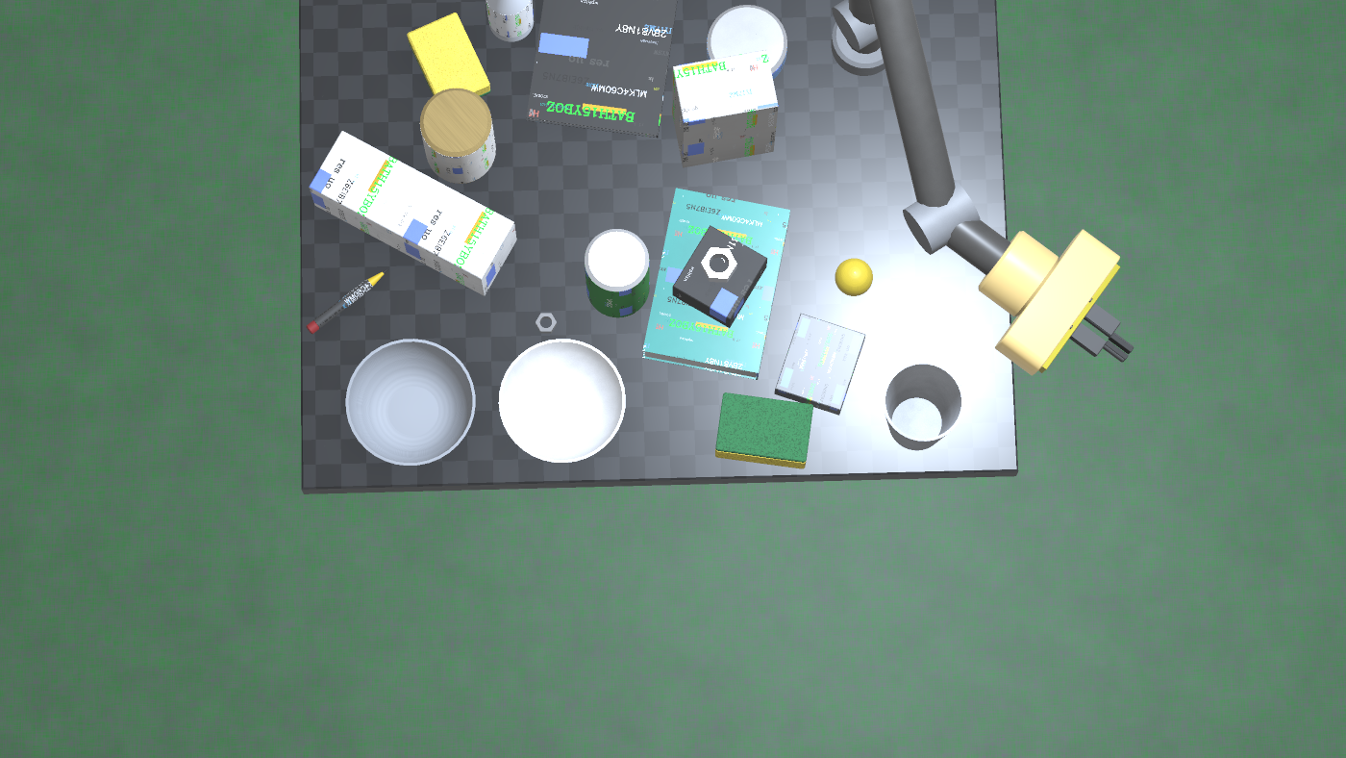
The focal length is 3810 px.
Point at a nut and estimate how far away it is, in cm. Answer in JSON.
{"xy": [550, 328], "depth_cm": 397.5}
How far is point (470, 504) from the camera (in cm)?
465.3
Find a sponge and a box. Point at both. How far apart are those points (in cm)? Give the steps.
Sponge: pixel (763, 430), depth ≈ 392.0 cm
Box: pixel (719, 293), depth ≈ 391.9 cm
Gap across the image ≈ 14.8 cm
Depth gap = 392.0 - 391.9 = 0.1 cm
Total distance = sqrt(gap across the image^2 + depth gap^2) = sqrt(14.8^2 + 0.1^2) = 14.8 cm
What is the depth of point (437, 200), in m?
3.938
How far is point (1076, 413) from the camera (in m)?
4.681
